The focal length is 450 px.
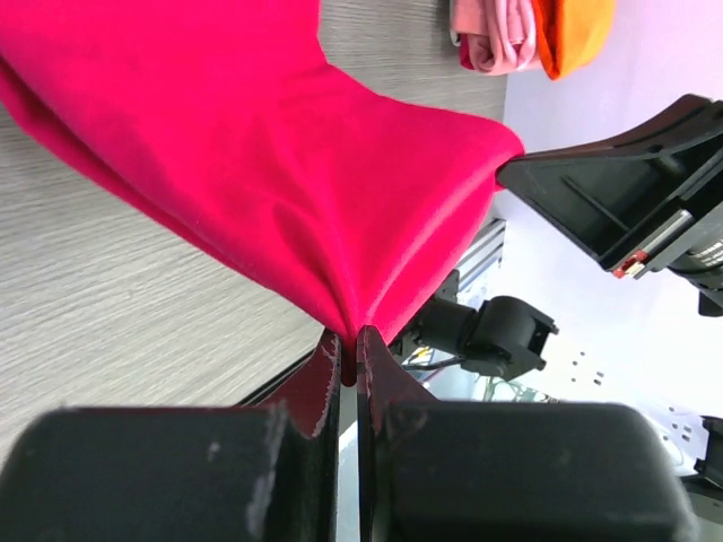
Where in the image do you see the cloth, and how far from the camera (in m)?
(284, 169), 0.197 m

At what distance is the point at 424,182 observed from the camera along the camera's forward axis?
8.34 inches

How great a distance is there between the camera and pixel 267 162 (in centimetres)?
20.1

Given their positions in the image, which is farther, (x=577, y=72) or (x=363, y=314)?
(x=577, y=72)

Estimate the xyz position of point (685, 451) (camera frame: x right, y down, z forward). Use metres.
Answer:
(0.330, 0.182, 0.449)

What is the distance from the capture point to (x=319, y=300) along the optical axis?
0.467 ft

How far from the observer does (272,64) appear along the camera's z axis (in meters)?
0.256

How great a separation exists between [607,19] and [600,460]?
1.920ft

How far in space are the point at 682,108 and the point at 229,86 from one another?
25.0 cm

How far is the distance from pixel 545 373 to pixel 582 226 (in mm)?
260

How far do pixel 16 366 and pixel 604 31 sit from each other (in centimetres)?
60.0

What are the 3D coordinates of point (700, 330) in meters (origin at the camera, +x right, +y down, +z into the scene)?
(0.505, 0.085, 0.654)

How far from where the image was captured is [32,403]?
0.215m

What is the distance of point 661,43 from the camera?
1.820 feet

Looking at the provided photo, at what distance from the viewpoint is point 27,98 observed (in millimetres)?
180

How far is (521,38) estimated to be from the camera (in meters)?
0.415

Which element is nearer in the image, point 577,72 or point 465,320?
point 465,320

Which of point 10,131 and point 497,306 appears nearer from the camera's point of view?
point 10,131
